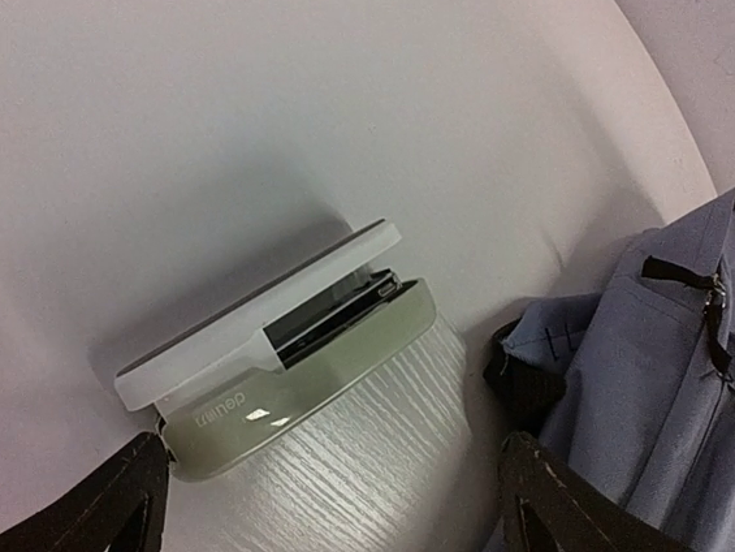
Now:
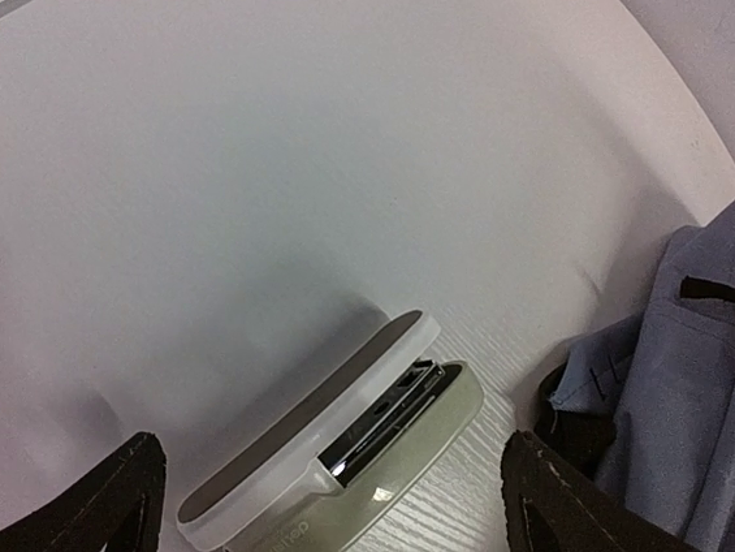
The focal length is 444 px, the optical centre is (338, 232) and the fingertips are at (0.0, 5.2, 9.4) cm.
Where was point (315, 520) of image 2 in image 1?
[252, 393]
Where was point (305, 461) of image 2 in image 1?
[249, 330]
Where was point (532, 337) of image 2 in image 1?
[492, 287]
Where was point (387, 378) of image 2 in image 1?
[341, 268]
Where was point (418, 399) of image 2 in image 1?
[371, 305]
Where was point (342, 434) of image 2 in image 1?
[290, 312]
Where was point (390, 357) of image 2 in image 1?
[347, 250]
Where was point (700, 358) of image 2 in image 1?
[656, 335]
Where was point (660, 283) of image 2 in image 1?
[623, 264]
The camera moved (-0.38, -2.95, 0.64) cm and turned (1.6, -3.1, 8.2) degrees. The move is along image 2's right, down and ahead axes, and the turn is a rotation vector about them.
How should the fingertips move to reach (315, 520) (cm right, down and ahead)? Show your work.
Match in image 1: (252, 393)
Lens distortion: too large to triangulate
Depth ≈ 10.2 cm
Right of the camera ≈ -0.6 cm
Down from the camera ≈ 7.7 cm
From the fingertips = (right, down, depth) − fingertips = (-0.6, 7.7, 10.2) − (0.0, 5.2, 9.4) = (-0.6, 2.5, 0.8) cm
Between the fingers? no
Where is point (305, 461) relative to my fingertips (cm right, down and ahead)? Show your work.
Match in image 1: (249, 330)
Lens distortion: too large to triangulate
Depth ≈ 10.6 cm
Right of the camera ≈ -0.9 cm
Down from the camera ≈ 6.0 cm
From the fingertips = (right, down, depth) − fingertips = (-0.9, 6.0, 10.6) − (0.0, 5.2, 9.4) = (-0.9, 0.8, 1.2) cm
Between the fingers? maybe
